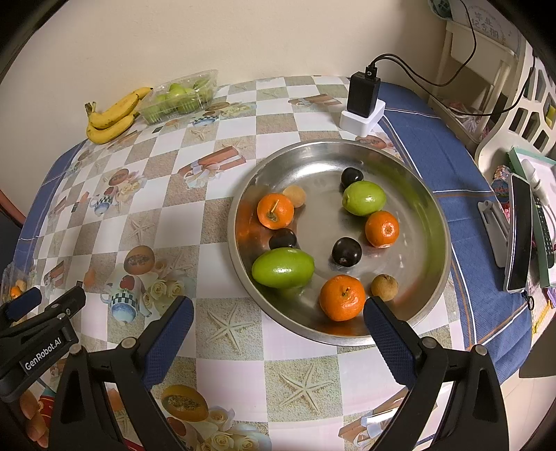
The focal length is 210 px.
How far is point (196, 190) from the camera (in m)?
0.264
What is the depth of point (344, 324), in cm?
16.5
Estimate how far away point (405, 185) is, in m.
0.222
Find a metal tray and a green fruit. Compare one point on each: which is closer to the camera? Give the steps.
Metal tray: at (417, 259), depth ≈ 19.5 cm
Green fruit: at (282, 266), depth ≈ 17.3 cm
Depths: 17.3 < 19.5
Closer: green fruit
